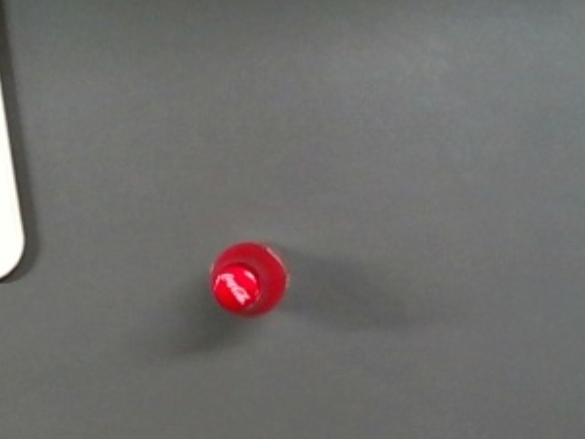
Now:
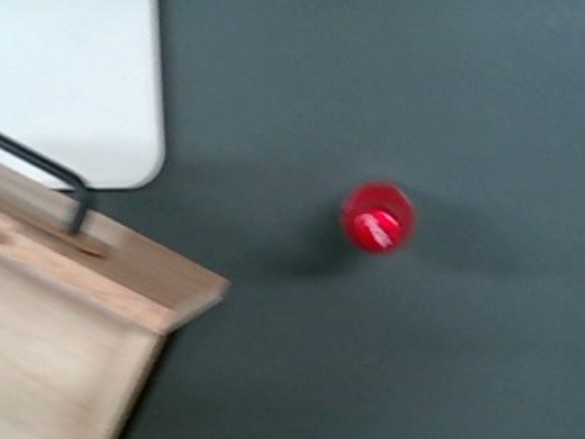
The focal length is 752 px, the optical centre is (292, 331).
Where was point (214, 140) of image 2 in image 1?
[79, 222]
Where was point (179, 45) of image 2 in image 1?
[32, 128]
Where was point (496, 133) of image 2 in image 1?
[369, 184]
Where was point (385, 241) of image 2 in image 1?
[251, 302]
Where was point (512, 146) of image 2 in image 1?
[387, 196]
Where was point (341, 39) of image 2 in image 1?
[198, 107]
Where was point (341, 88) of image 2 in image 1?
[204, 155]
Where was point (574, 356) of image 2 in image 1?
[483, 406]
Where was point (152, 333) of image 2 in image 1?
moved
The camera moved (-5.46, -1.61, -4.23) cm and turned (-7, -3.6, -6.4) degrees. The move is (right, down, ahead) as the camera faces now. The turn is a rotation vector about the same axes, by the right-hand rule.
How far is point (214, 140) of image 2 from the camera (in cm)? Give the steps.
In image 1: (79, 222)
Lens distortion: small
With the camera's turn undone = (79, 222) rotated by (7, 3.6, 6.4) degrees = (143, 108)
Parallax in x = 143 - 214 = -71 px
Pixels from centre = 143 - 292 = -149 px
Depth = (focal length · move right - pixels from centre · move ahead) / parallax = (752 · (-5.46) - (-149) · (-4.23)) / (-71) = (-4105.92 - 630.27) / (-71) = -4736.19 / (-71) = 66.7 cm
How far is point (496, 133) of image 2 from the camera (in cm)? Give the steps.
In image 1: (369, 184)
Lens distortion: small
With the camera's turn undone = (369, 184) rotated by (7, 3.6, 6.4) degrees = (442, 97)
Parallax in x = 442 - 496 = -54 px
Pixels from centre = 442 - 292 = 150 px
Depth = (focal length · move right - pixels from centre · move ahead) / parallax = (752 · (-5.46) - 150 · (-4.23)) / (-54) = (-4105.92 - (-634.5)) / (-54) = -3471.42 / (-54) = 64.3 cm
